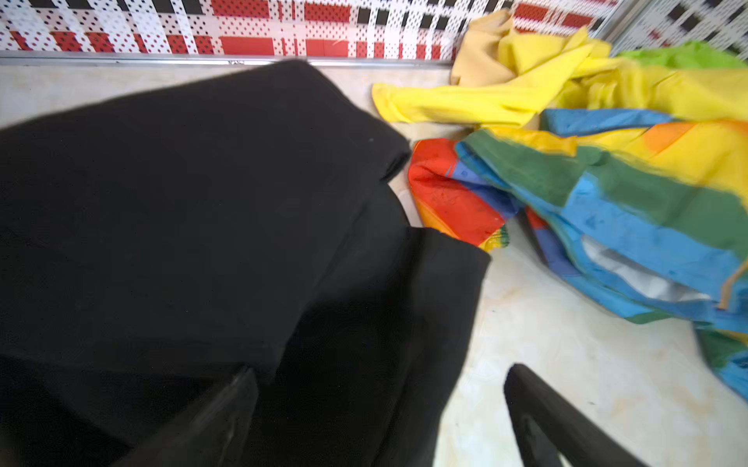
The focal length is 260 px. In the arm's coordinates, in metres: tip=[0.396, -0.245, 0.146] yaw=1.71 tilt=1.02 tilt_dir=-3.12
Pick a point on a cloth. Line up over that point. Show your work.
Cloth: pixel (468, 209)
Where the gripper would land: (342, 394)
Offset right in the image ~ 0.123 m
Offset up in the image ~ 0.160 m
Image right, in the arm's axes = (cos(yaw), sin(yaw)) = (cos(1.71), sin(1.71)) = (-0.139, 0.990)
Image up, in the arm's axes = (-sin(yaw), cos(yaw)) = (-0.990, -0.139)
Move = offset right * image right + offset up * image up = 0.123 * (-0.139, 0.990) + 0.160 * (-0.990, -0.139) = (-0.175, 0.100) m
Target = tip + move = (0.396, -0.245) + (-0.175, 0.100) = (0.221, -0.145) m
Distance to move = sqrt((-0.175)**2 + 0.100**2) = 0.202 m
Already lined up (within 0.02 m)? 0.202 >= 0.02, so no
